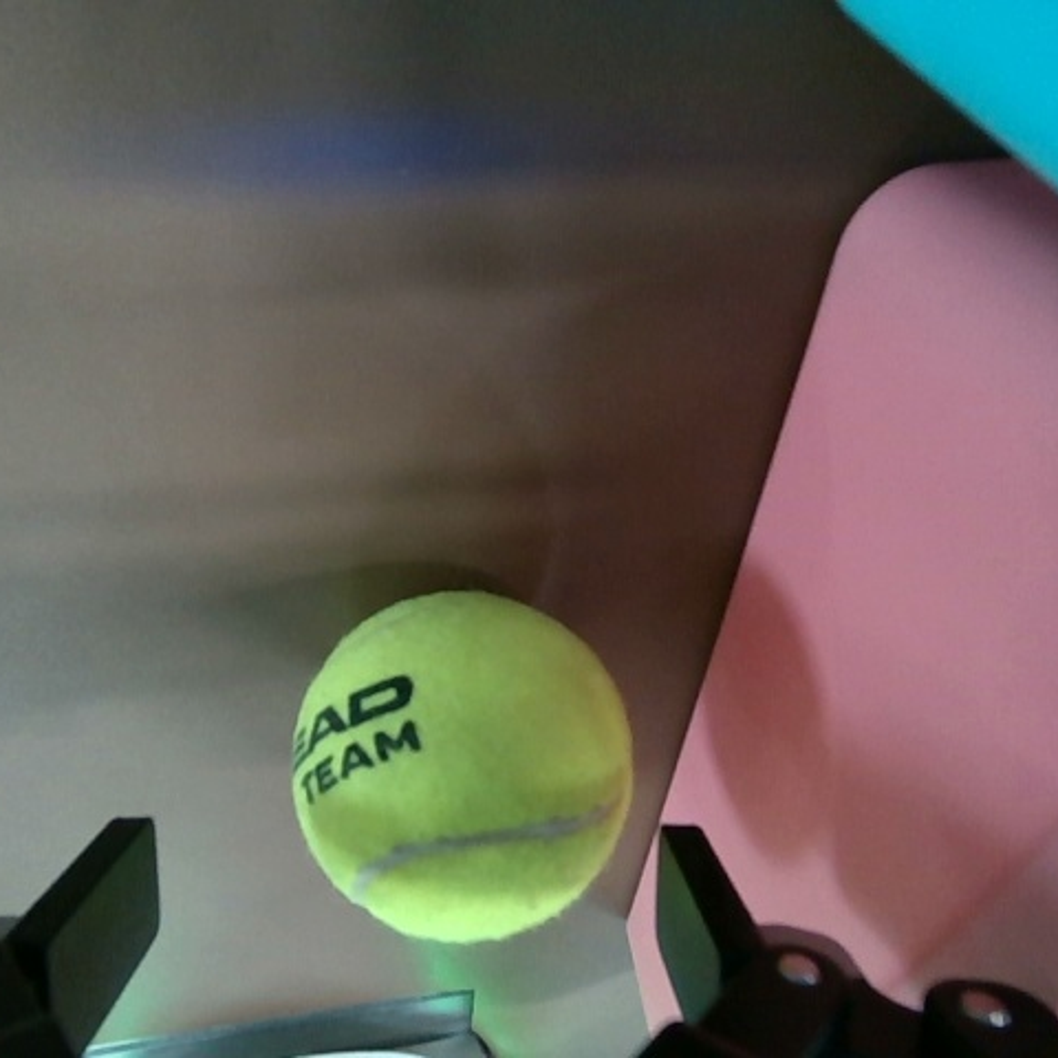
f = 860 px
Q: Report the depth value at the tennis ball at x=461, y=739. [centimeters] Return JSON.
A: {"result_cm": 13.9}
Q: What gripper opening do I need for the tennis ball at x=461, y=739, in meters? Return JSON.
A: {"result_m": 0.060}
